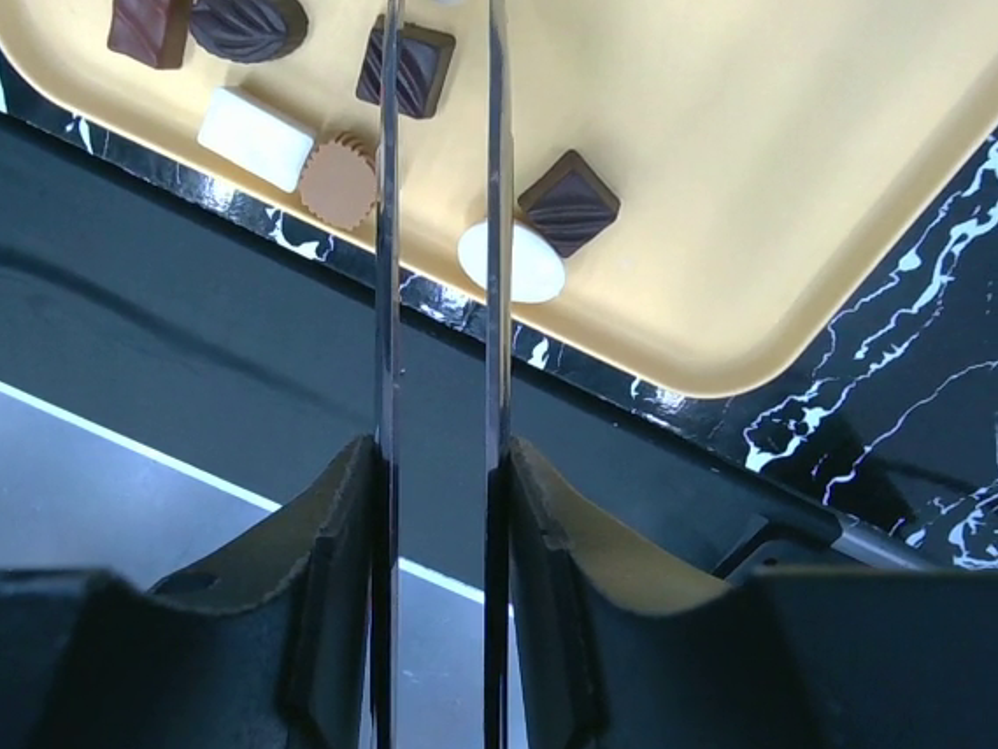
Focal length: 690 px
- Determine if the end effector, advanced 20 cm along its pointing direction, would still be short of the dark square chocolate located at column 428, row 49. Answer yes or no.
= No.
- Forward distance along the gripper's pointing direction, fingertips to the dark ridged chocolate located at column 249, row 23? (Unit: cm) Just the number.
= 13.8
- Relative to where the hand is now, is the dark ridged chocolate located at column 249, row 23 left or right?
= left
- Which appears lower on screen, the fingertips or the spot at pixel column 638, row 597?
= The spot at pixel column 638, row 597.
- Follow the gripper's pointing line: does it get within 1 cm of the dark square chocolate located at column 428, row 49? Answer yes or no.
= No.
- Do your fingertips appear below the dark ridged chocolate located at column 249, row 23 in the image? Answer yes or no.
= Yes.
